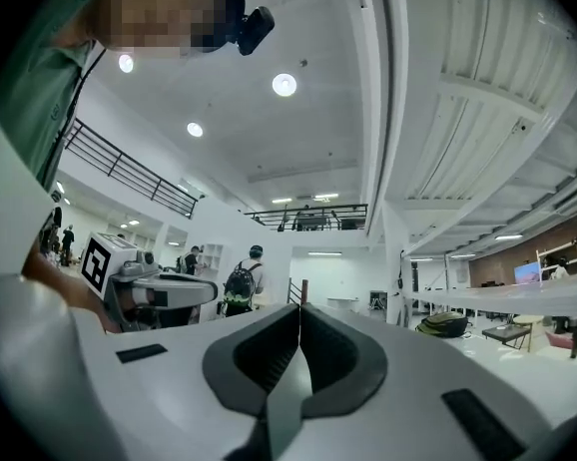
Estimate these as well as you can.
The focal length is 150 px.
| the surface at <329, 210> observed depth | 4.97 metres |
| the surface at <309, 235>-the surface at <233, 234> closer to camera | The surface at <233, 234> |
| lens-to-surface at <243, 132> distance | 4.47 metres |
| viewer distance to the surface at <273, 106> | 3.53 metres |
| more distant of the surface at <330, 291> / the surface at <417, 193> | The surface at <330, 291> |
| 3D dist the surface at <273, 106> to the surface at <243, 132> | 1.45 metres |
